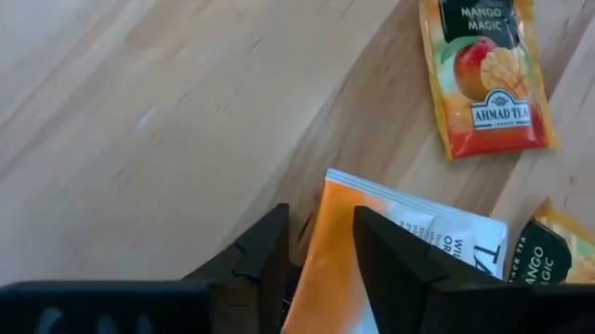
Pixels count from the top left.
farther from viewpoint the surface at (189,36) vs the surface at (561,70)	the surface at (561,70)
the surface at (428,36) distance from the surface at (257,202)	9.7 cm
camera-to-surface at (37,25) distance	9.2 cm
